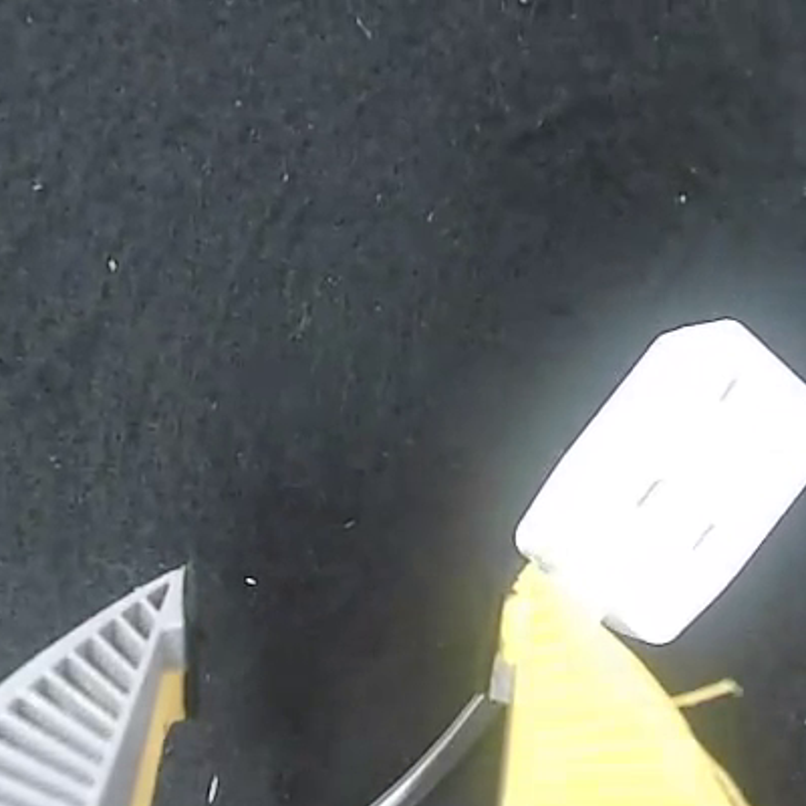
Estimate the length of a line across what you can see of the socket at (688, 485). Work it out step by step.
True size ≈ 3.3 cm
Edges: (598, 413), (760, 542)
Size in pixels = sqrt((760 - 598)^2 + (542 - 413)^2) = 207 px
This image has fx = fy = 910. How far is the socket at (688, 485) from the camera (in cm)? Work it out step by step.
Distance from the camera = focal length * true size / size in pixels = 910 * 3.3 / 207 = 14.5 cm
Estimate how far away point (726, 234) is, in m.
0.173
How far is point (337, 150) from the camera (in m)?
0.163
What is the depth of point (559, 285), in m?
0.168
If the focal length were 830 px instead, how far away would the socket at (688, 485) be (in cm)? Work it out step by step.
Distance from the camera = focal length * true size / size in pixels = 830 * 3.3 / 207 = 13.2 cm
